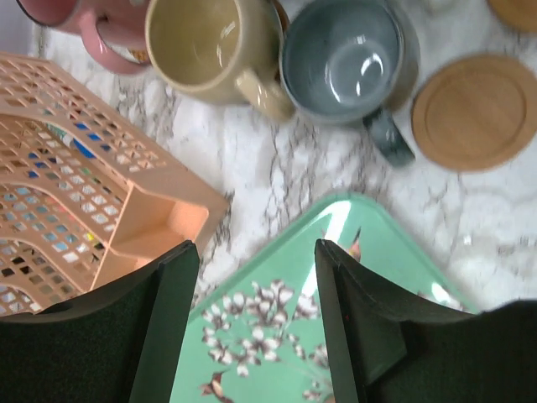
In the gripper's forward direction, the gap from the tips to the pink cup near (114, 21) measures 20.9 centimeters.
The left/right gap between the gripper fingers and the brown coaster near (474, 117) measures 16.9 centimeters right.
The lateral shift required before the jaws line up with the peach desk organiser near (85, 222) is 19.1 centimeters left.
The lateral offset of the pink cup near (114, 21) from the gripper fingertips is 12.1 centimeters left.
